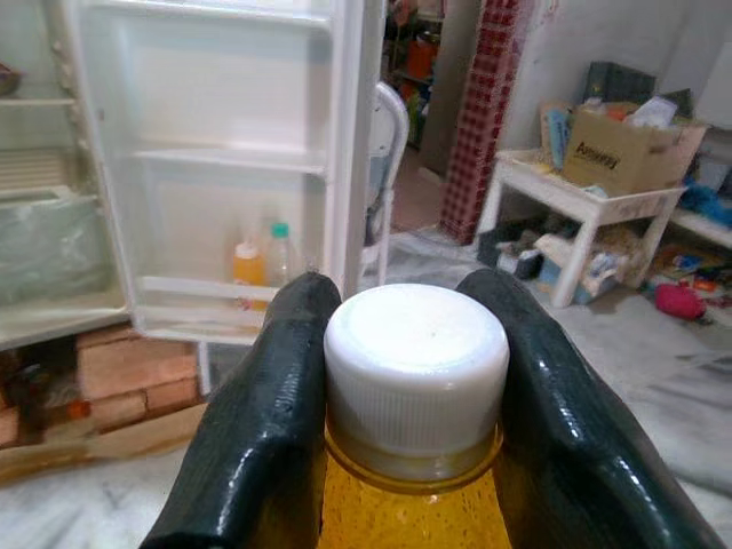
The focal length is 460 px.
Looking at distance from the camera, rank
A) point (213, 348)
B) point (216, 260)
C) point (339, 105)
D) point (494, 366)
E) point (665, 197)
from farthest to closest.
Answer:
point (665, 197) > point (213, 348) > point (216, 260) > point (339, 105) > point (494, 366)

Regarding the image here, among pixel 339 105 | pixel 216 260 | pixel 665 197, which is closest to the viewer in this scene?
pixel 339 105

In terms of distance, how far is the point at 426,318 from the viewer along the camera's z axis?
2.91 inches

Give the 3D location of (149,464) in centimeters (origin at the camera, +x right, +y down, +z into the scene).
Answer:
(-42.5, 38.5, 90.4)

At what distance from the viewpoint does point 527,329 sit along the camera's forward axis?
7.3cm

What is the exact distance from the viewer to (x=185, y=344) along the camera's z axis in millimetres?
937

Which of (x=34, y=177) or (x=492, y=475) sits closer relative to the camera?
(x=492, y=475)

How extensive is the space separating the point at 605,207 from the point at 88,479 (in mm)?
1459

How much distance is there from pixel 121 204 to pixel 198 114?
7.19 inches

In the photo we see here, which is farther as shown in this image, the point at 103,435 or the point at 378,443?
the point at 103,435

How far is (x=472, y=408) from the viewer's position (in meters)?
0.07

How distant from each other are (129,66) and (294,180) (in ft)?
0.92

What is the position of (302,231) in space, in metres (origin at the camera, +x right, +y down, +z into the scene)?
(-0.109, -0.062, 0.792)

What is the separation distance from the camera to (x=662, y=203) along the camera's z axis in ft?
5.02

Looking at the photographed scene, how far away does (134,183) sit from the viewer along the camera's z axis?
71.2 cm

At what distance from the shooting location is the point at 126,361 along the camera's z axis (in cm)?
89.7

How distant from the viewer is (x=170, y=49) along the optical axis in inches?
25.89

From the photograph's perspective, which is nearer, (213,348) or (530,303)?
(530,303)

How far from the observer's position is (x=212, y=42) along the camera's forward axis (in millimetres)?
653

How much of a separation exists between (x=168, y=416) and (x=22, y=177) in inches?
21.03

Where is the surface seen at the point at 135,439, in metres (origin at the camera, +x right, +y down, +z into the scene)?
(-0.453, 0.337, 0.908)

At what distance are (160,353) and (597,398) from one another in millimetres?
975
